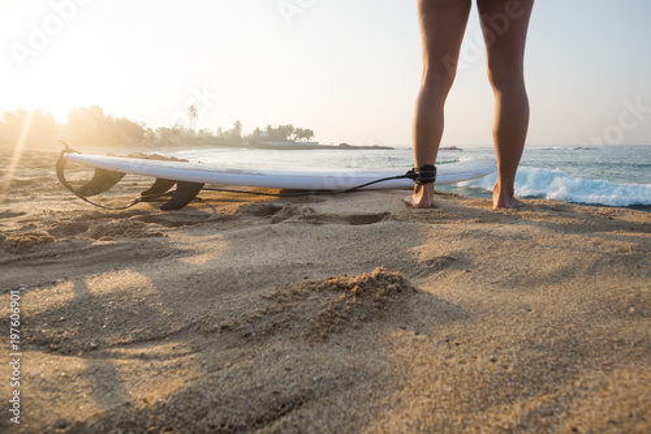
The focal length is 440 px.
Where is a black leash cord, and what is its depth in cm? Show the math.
Position in the image: (313, 193)
Edges: (206, 190), (409, 177)
Size in the image = sqrt((409 - 206)**2 + (190 - 177)**2) = 203 px
Real size ~ 67.1 cm
Distance from the camera = focal length * real size / size in the image = 440 * 67.1 / 203 = 145.4 cm
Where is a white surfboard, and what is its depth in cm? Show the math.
Position in the image: (276, 173)
Edges: (65, 158), (495, 170)
Size in the image = sqrt((495 - 65)**2 + (170 - 158)**2) = 430 px
Real size ~ 145.8 cm
Distance from the camera = focal length * real size / size in the image = 440 * 145.8 / 430 = 149.2 cm
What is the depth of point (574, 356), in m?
0.581
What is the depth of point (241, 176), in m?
1.467
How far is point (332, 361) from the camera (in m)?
0.587
